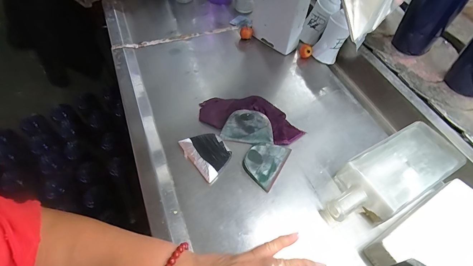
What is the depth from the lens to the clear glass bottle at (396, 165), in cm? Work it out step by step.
Edges: (331, 217), (443, 137)
Real size parallel to the image plane: about 20.2 cm
Size in pixels = sqrt((443 - 331)^2 + (217 - 137)^2) = 138 px
Focal length: about 260 px
Distance = focal length * real size / size in pixels = 260 * 20.2 / 138 = 38.1 cm
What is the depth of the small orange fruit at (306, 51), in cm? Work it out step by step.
Edges: (305, 44), (305, 58)
Real size parallel to the image plane: about 3.2 cm
Size in pixels = 58 - 44 = 14 px
Distance = focal length * real size / size in pixels = 260 * 3.2 / 14 = 59.4 cm
